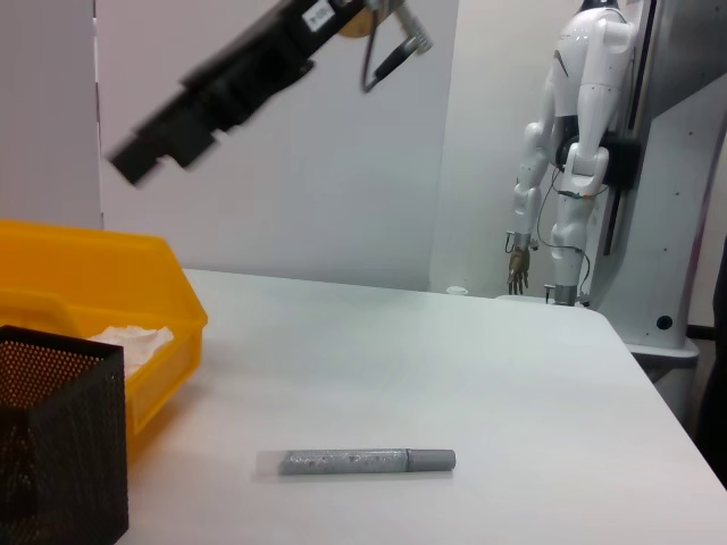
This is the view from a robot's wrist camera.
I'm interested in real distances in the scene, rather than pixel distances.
Checking: how far is the spot at [667, 18] from the spot at [543, 63]?
Answer:
58 centimeters
What's the distance from my viewpoint to the spot at [145, 292]?
Answer:
52 centimeters
what is distance of the spot at [235, 185] to the camera
Answer:
82 centimeters
